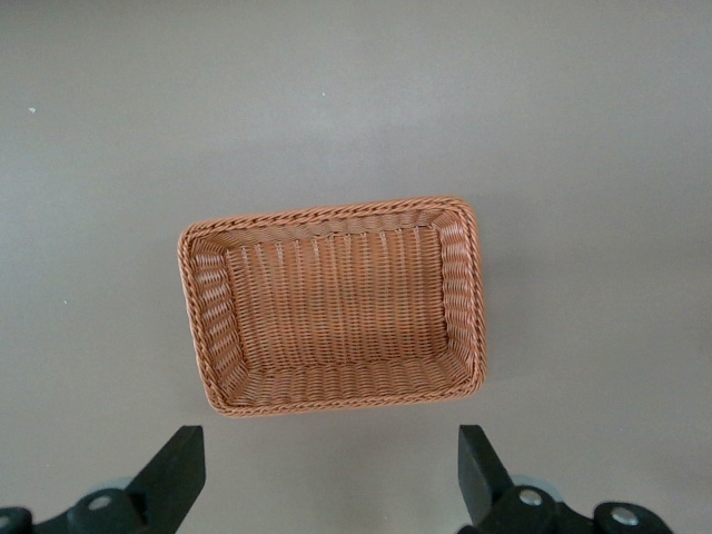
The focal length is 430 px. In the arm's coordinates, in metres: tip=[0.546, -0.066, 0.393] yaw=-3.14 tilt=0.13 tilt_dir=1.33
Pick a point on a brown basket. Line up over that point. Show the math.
Brown basket: at (342, 306)
Going straight down, the gripper lands at: (360, 256)
Offset right in the picture: about -0.025 m
Offset up in the picture: about -0.065 m
Picture right, in the arm's axes = (cos(yaw), sin(yaw)) = (cos(-3.14), sin(-3.14)) = (-1.000, -0.002)
Picture up, in the arm's axes = (-sin(yaw), cos(yaw)) = (0.002, -1.000)
Move = offset right * picture right + offset up * picture up = -0.025 * (-1.000, -0.002) + (-0.065) * (0.002, -1.000) = (0.025, 0.065) m
Target = tip + move = (0.546, -0.066) + (0.025, 0.065) = (0.571, -0.001) m
Distance to move = sqrt(0.025^2 + 0.065^2) = 0.070 m
Already lined up (within 0.02 m)? 0.070 >= 0.02, so no
